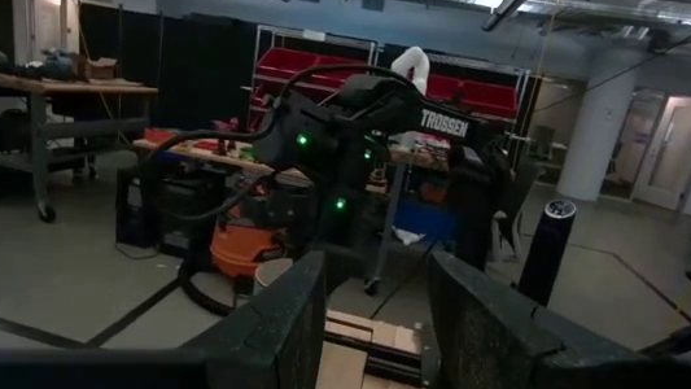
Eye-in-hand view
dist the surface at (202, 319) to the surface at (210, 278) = 44 cm.
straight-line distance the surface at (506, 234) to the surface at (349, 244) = 284 cm.
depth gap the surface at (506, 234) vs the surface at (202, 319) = 76 cm.
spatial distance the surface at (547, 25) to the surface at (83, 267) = 521 cm.
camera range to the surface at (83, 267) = 255 cm.
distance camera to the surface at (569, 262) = 393 cm.
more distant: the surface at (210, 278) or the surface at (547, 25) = The surface at (547, 25).
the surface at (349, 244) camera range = 44 cm.
